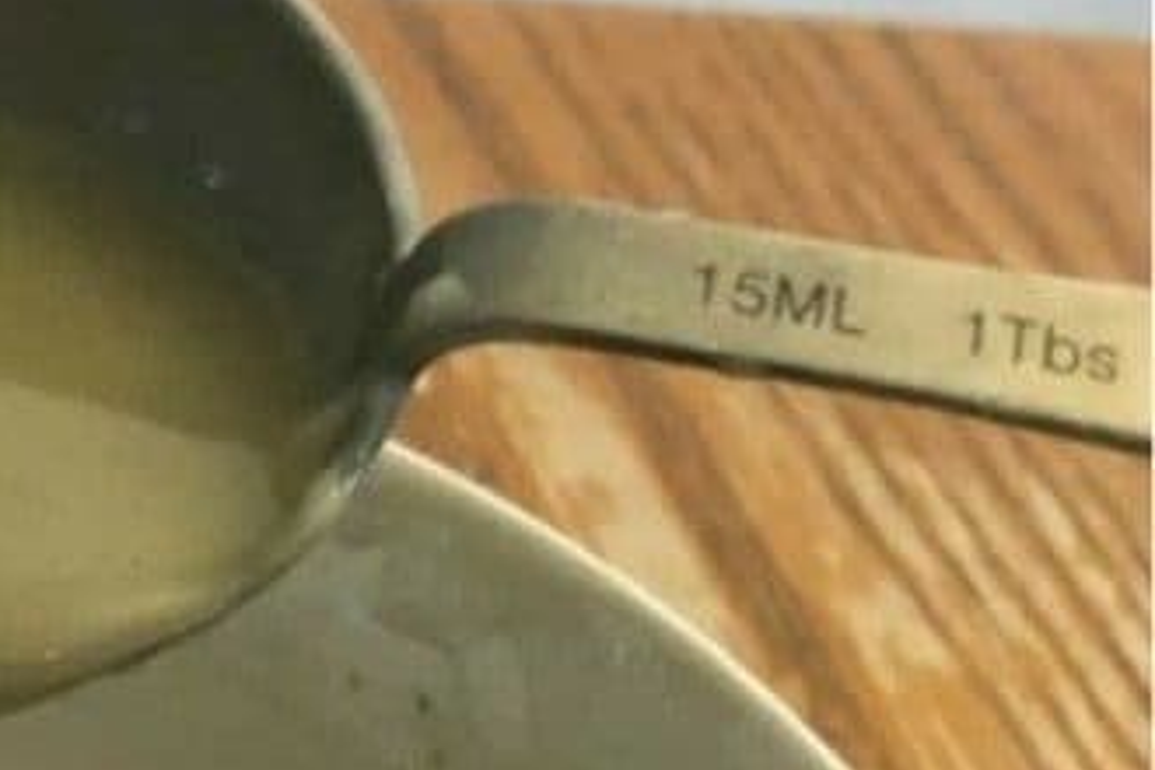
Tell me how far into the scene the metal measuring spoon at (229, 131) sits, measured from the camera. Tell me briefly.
The distance between the lens and the metal measuring spoon at (229, 131) is 24.2 cm.

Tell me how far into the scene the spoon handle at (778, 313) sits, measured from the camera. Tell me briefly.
The distance between the lens and the spoon handle at (778, 313) is 21.1 cm.

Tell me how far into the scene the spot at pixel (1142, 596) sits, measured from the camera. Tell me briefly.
The distance between the lens and the spot at pixel (1142, 596) is 30.7 cm.

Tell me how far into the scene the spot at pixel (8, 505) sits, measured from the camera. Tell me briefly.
The distance between the lens and the spot at pixel (8, 505) is 23.1 cm.

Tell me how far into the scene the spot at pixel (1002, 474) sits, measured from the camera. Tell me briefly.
The distance between the lens and the spot at pixel (1002, 474) is 31.5 cm.

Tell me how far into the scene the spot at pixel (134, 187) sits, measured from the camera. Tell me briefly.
The distance between the lens and the spot at pixel (134, 187) is 24.3 cm.

